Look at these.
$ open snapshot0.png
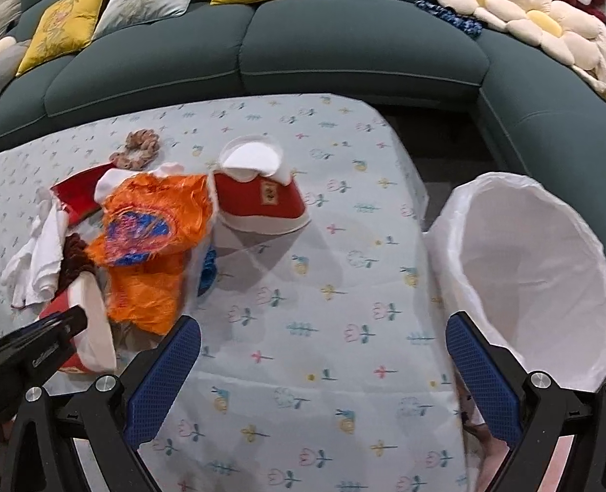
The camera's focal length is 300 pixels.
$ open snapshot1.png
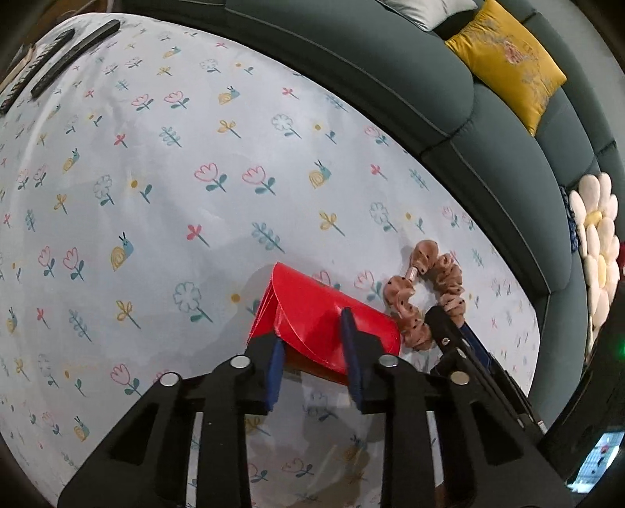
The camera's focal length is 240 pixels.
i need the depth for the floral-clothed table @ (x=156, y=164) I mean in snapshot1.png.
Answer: approx. 12.2 cm
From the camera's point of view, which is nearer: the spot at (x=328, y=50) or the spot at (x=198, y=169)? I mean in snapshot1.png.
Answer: the spot at (x=198, y=169)
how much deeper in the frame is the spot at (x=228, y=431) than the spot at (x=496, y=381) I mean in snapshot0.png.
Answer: approx. 12.6 cm
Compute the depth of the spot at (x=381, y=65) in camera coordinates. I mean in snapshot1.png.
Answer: approx. 38.5 cm
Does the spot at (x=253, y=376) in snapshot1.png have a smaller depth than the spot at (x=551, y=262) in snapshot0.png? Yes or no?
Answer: yes
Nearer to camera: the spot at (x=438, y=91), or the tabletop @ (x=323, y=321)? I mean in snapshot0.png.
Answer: the tabletop @ (x=323, y=321)
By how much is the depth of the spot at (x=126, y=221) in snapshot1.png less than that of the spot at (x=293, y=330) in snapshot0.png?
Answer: 12.7 cm
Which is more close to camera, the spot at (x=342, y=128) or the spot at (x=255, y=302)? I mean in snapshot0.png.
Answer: the spot at (x=255, y=302)
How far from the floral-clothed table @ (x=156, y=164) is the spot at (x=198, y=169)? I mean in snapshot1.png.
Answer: approx. 3.1 cm
